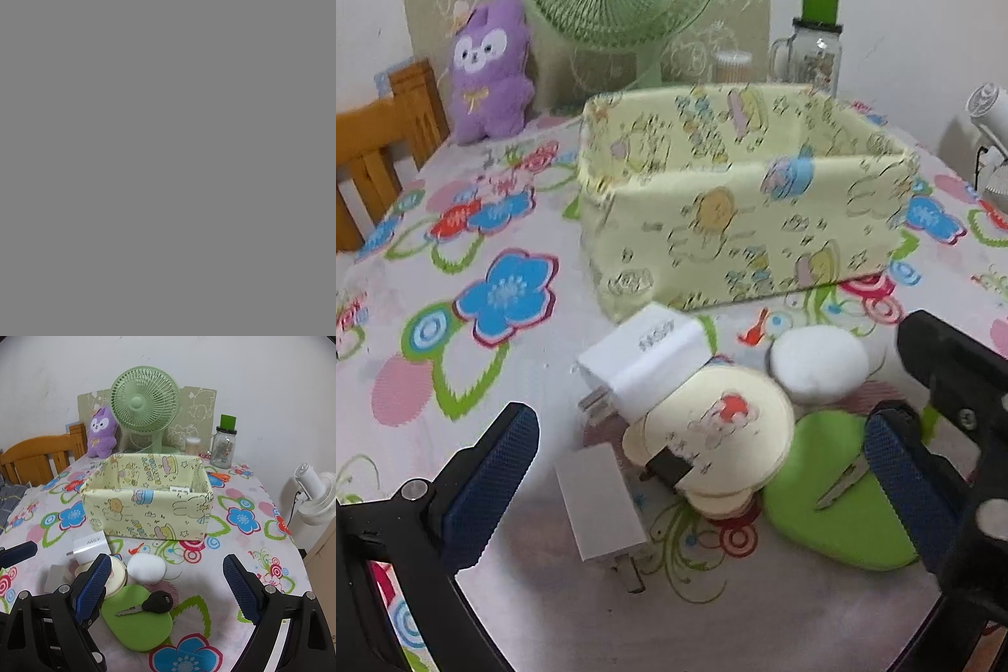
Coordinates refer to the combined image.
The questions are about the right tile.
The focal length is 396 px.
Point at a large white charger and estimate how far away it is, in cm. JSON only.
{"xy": [644, 357], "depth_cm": 19.1}
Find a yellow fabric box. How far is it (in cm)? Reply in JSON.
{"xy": [740, 206], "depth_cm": 19.3}
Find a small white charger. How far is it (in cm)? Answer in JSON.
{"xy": [599, 507], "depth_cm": 13.1}
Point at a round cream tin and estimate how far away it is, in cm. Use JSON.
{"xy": [718, 425], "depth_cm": 18.1}
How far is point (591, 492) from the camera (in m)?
0.14
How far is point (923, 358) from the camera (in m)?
0.09
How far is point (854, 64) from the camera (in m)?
0.60
